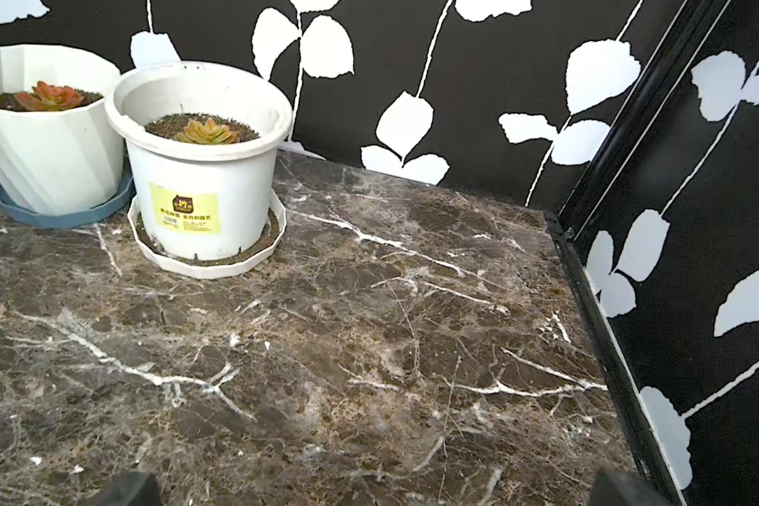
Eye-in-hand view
Camera-to-round white pot at 201,185 range in cm? A rough figure will do.
The round white pot at 201,185 has a depth from the camera of 41 cm.
Along its longest axis, how long is the round white pot at 201,185 in cm? A rough figure will do.
The longest measurement of the round white pot at 201,185 is around 19 cm.
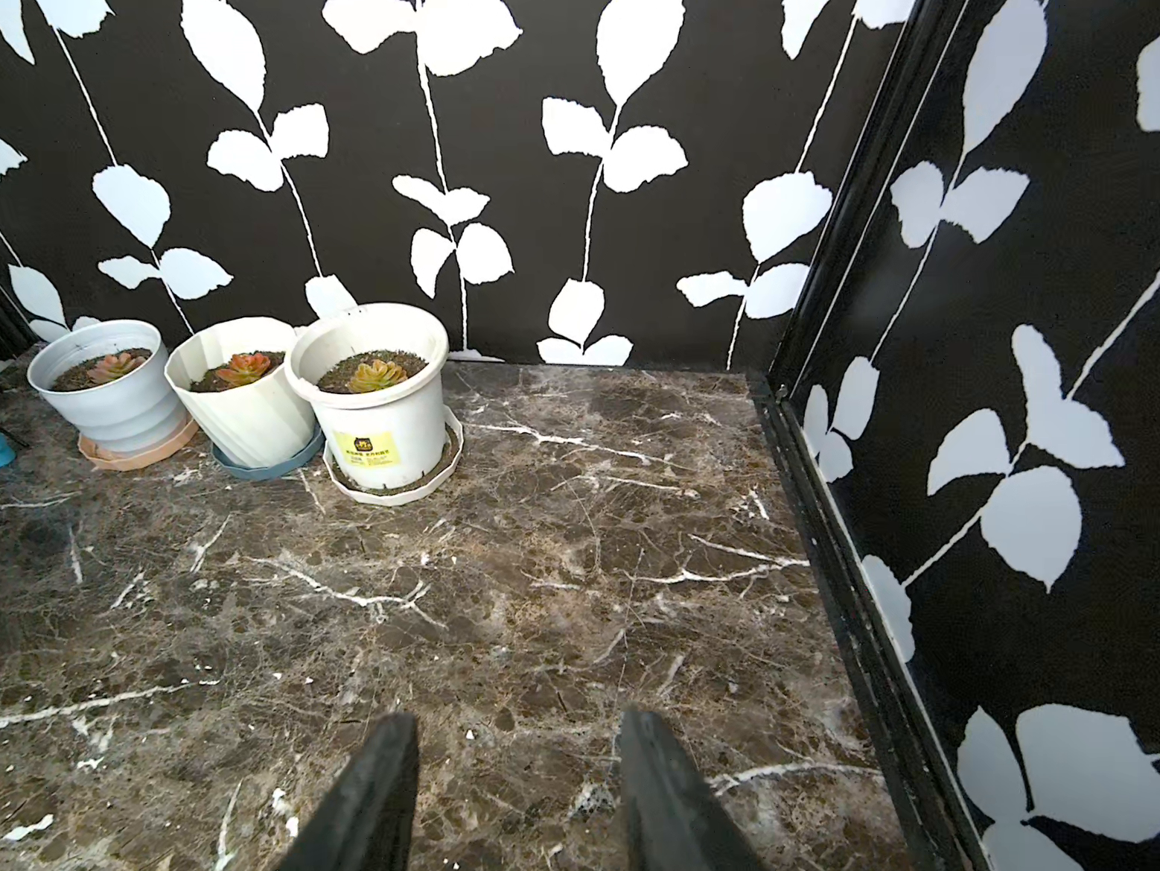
Camera-to-round white pot at 124,414 range in cm? A rough figure will do.
The round white pot at 124,414 has a depth from the camera of 56 cm.
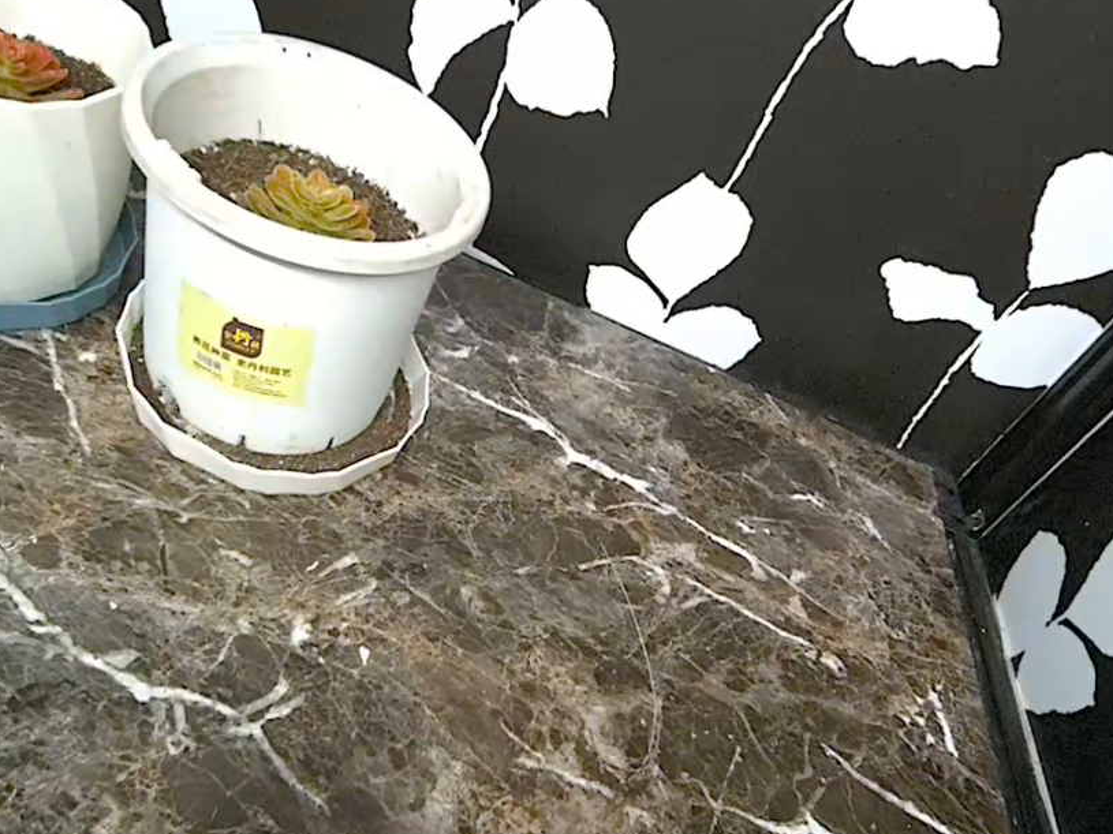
Camera-to-round white pot at 282,313 range in cm? A rough figure will do.
The round white pot at 282,313 has a depth from the camera of 40 cm.
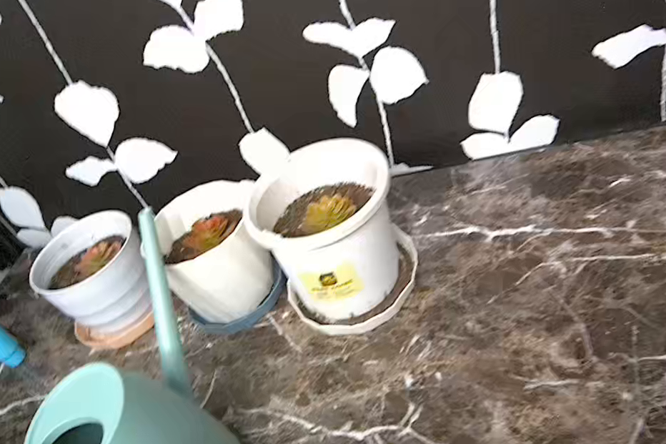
Camera-to-pale teal plastic watering can range in cm? A rough figure will do.
The pale teal plastic watering can has a depth from the camera of 34 cm.
